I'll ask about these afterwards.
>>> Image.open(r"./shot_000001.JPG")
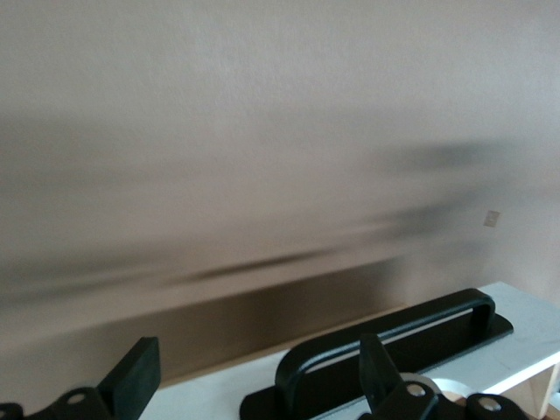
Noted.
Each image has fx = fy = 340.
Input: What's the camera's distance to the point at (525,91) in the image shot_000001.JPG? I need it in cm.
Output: Roughly 43.1 centimetres.
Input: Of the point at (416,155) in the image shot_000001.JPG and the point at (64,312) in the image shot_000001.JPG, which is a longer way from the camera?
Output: The point at (416,155) in the image shot_000001.JPG.
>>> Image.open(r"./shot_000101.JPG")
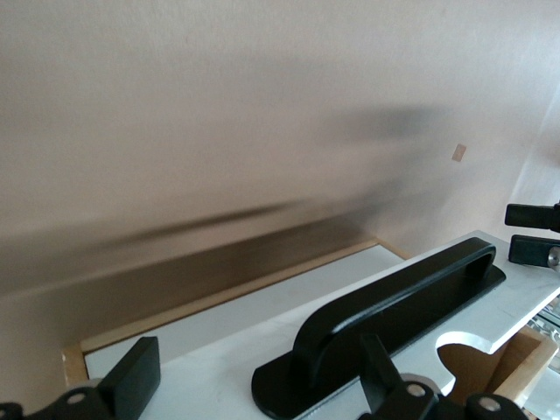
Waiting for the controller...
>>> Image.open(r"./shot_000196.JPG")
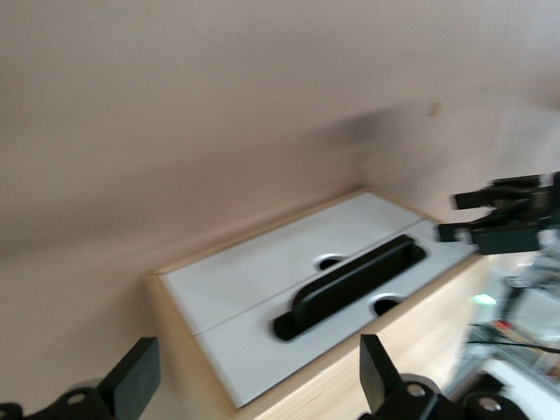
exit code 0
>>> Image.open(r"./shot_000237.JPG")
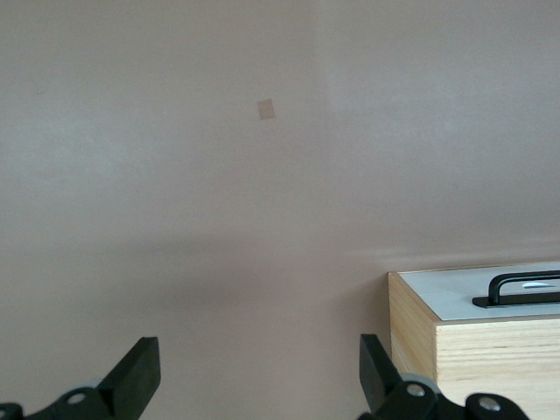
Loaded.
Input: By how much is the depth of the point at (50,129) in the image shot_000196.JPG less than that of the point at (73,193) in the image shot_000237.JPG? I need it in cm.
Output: 30.3 centimetres.
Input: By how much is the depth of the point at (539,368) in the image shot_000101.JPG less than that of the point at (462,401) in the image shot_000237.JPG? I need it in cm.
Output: 9.8 centimetres.
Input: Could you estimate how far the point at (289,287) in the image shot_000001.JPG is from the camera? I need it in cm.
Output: Roughly 35.6 centimetres.
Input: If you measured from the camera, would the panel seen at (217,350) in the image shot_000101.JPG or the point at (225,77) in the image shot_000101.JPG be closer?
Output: The panel seen at (217,350) in the image shot_000101.JPG.
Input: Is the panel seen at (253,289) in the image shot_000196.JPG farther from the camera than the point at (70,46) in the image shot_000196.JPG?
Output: Yes.
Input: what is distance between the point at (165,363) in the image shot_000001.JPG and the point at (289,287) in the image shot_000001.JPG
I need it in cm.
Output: Roughly 13.9 centimetres.
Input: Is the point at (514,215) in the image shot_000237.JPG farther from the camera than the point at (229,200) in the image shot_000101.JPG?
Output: Yes.
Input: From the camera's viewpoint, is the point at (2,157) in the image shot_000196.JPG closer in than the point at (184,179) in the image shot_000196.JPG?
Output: Yes.
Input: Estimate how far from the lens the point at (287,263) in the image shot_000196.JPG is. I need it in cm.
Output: Roughly 38.0 centimetres.
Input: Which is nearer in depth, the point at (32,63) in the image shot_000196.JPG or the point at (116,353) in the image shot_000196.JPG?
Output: The point at (32,63) in the image shot_000196.JPG.
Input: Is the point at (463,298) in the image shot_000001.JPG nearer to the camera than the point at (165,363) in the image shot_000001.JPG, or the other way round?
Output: The point at (463,298) in the image shot_000001.JPG.
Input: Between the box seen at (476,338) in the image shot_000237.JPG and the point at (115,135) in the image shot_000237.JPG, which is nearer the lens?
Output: The box seen at (476,338) in the image shot_000237.JPG.
